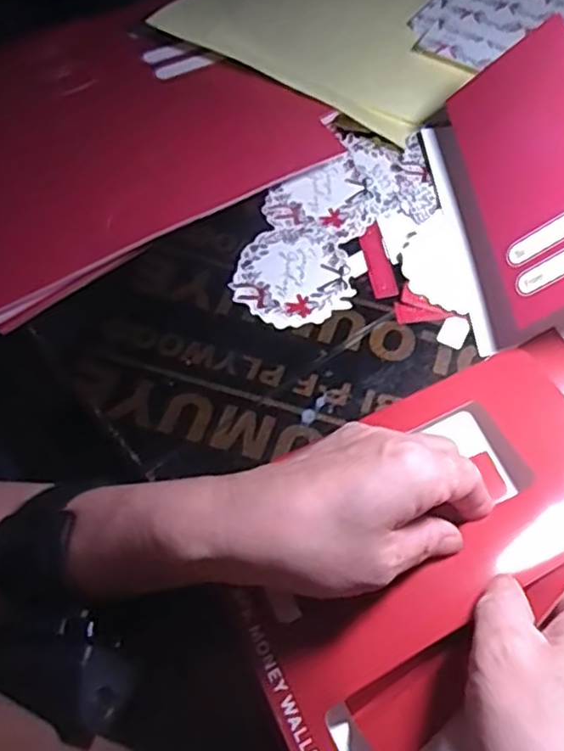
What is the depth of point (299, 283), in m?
0.426
